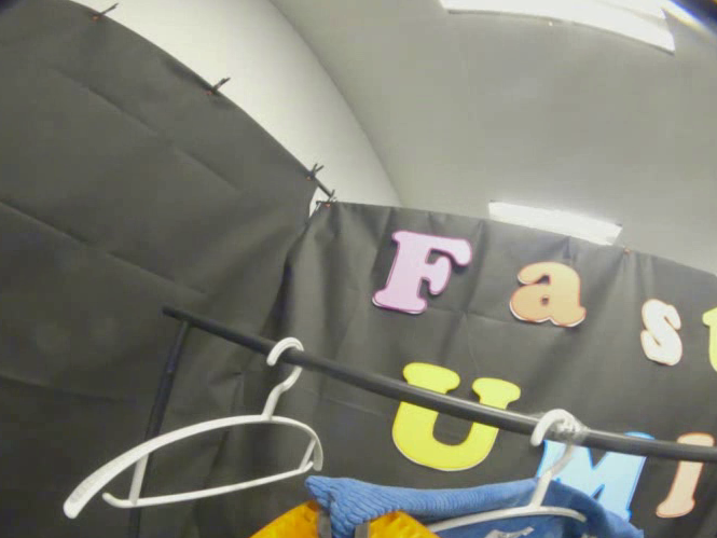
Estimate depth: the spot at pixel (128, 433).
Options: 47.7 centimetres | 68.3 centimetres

68.3 centimetres

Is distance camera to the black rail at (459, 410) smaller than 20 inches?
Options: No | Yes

Yes

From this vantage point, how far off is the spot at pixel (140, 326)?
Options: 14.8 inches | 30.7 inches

30.7 inches

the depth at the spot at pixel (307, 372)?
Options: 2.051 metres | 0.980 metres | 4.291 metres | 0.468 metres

0.980 metres

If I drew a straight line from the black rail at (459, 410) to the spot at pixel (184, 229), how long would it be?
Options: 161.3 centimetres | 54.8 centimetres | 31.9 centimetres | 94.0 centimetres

94.0 centimetres

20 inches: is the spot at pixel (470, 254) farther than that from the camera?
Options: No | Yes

Yes

